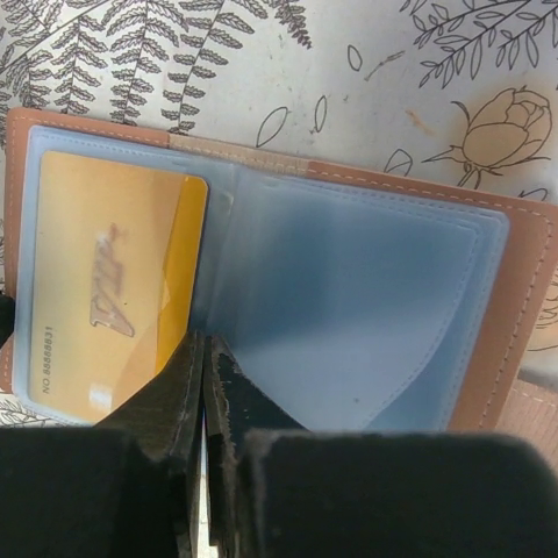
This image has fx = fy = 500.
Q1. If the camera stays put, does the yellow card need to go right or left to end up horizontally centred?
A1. right

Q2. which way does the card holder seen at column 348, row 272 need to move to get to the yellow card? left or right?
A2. left

